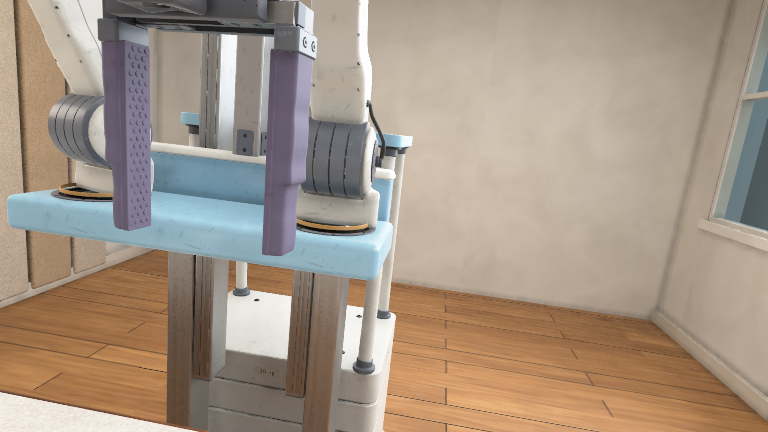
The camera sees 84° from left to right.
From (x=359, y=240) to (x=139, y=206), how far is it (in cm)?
33.9

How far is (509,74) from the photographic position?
3.02 metres

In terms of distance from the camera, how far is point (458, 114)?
122.49 inches

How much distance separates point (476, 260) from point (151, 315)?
7.242 ft

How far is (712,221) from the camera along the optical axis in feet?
8.80

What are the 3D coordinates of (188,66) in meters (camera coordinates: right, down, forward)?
(-1.516, -1.159, 3.323)

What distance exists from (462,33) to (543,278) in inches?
74.17

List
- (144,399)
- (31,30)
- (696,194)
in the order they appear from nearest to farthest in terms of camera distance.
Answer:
(144,399) < (31,30) < (696,194)

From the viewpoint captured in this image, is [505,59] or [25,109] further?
[505,59]

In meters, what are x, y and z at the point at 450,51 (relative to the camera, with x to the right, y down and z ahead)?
(0.472, -1.168, 3.044)

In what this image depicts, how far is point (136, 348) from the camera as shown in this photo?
2.08 meters

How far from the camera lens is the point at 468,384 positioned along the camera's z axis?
2.08 m

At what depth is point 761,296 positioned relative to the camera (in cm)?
221.0

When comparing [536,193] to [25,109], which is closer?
[25,109]

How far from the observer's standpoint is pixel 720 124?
2720mm

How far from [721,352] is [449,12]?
270.5cm

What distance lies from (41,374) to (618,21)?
3.75m

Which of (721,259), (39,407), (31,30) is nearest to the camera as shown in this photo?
(39,407)

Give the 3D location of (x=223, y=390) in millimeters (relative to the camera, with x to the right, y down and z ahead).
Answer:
(-380, 413, 1014)

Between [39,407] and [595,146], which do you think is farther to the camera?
[595,146]

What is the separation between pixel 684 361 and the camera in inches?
101.13

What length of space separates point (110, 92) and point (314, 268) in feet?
1.20

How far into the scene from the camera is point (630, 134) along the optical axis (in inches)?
117.24
